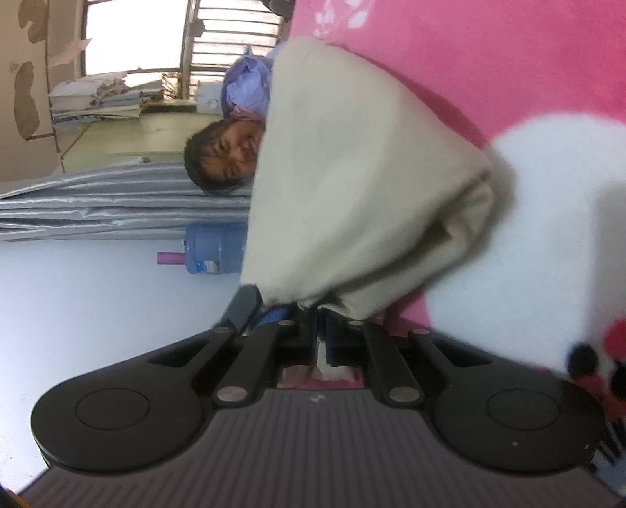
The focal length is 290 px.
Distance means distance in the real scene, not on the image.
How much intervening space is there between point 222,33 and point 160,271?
225.2cm

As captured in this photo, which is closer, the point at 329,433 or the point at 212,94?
the point at 329,433

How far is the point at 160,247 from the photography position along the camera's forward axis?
4.900ft

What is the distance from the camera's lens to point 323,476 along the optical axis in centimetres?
3.9

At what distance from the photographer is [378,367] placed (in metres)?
0.069

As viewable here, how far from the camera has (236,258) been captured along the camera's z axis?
145.0 cm

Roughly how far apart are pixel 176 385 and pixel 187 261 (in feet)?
4.656

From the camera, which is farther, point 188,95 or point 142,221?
point 188,95

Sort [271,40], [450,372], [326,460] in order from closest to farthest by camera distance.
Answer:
1. [326,460]
2. [450,372]
3. [271,40]

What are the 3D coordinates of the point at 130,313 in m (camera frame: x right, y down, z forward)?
(-0.950, 0.342, 1.250)

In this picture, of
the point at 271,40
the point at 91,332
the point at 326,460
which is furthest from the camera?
the point at 271,40

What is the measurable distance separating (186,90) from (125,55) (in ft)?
2.640

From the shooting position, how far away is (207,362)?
0.072 meters

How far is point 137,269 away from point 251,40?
89.69 inches

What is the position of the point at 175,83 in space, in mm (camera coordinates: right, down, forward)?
(-1430, -1636, 2366)

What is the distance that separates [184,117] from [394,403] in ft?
8.246

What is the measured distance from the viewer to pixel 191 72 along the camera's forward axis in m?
2.336

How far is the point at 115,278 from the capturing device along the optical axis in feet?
4.378

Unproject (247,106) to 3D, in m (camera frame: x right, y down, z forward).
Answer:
(-0.183, -0.369, 0.692)

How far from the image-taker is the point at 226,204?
1.392 m

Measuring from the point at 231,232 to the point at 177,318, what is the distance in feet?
1.714

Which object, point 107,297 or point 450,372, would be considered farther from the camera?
point 107,297

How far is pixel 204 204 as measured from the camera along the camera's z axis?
1.359 m
